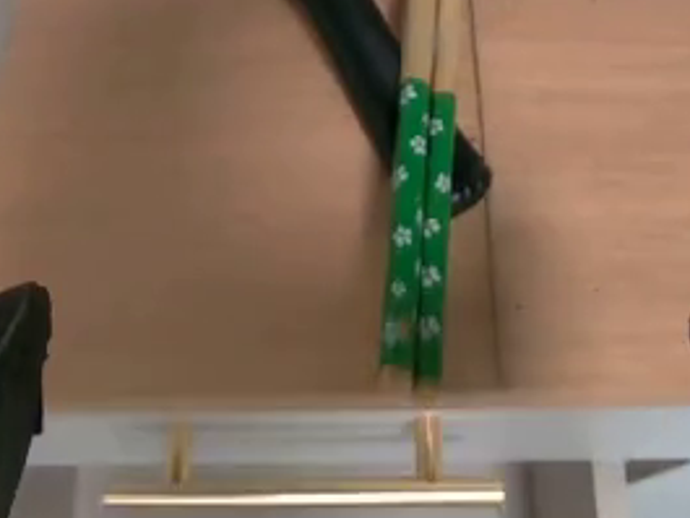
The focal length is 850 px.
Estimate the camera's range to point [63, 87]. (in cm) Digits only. 25.3
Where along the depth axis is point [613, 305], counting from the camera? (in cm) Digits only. 24.0
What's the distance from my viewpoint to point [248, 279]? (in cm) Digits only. 23.5
